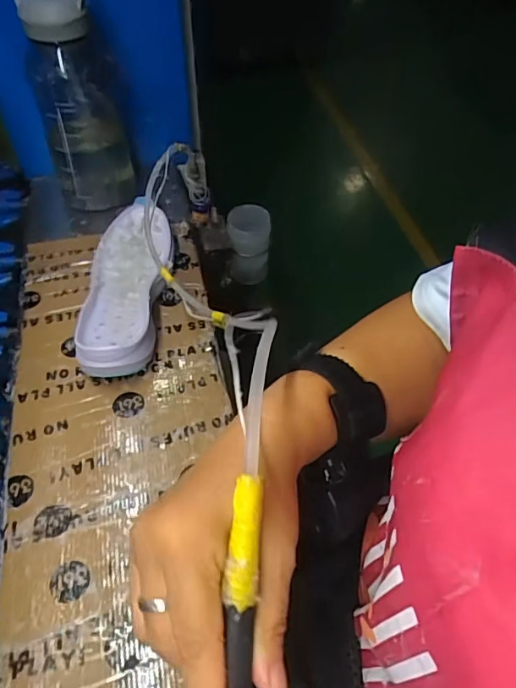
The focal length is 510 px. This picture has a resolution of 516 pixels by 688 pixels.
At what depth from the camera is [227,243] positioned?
2.825 feet

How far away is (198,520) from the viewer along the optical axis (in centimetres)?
20.5

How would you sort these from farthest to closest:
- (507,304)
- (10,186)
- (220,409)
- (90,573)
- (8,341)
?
1. (10,186)
2. (8,341)
3. (220,409)
4. (90,573)
5. (507,304)

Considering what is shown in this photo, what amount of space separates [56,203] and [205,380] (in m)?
0.475

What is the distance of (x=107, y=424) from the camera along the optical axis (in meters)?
0.549

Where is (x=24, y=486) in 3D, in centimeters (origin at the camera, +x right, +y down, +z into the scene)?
(-23.0, 14.1, 50.2)

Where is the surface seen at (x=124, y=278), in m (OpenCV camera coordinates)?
(-0.176, -0.086, 0.671)

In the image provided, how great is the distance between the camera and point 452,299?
29.1 centimetres

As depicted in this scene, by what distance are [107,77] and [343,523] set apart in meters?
0.720

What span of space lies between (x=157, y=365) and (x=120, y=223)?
242 mm

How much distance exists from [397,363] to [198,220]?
561 mm

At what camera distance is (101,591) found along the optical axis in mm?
445

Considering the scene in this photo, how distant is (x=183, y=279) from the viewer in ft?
2.281

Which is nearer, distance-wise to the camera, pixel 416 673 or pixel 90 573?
pixel 416 673

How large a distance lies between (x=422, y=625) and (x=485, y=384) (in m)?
0.101

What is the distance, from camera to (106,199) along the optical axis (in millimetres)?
796

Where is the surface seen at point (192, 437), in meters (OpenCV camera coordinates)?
(-0.070, 0.099, 0.540)

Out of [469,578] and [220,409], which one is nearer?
[469,578]

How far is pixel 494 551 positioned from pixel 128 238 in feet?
2.099

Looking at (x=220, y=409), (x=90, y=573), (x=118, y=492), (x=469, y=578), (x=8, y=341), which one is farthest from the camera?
(x=8, y=341)

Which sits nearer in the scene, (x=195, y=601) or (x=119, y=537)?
(x=195, y=601)

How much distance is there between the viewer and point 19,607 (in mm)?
434

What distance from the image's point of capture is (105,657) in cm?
41.3
